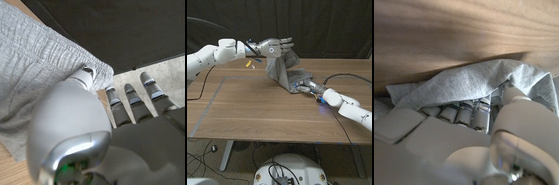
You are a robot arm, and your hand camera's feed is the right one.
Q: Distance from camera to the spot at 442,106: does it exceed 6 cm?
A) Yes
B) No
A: A) Yes
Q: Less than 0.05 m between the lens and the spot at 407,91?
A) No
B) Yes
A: A) No
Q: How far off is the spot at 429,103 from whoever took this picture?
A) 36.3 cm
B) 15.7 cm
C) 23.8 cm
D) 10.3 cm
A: D) 10.3 cm
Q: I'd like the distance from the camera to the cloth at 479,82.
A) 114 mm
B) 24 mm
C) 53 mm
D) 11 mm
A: A) 114 mm
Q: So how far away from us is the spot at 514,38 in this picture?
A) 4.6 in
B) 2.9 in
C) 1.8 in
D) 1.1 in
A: A) 4.6 in
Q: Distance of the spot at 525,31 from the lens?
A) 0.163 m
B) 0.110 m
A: B) 0.110 m
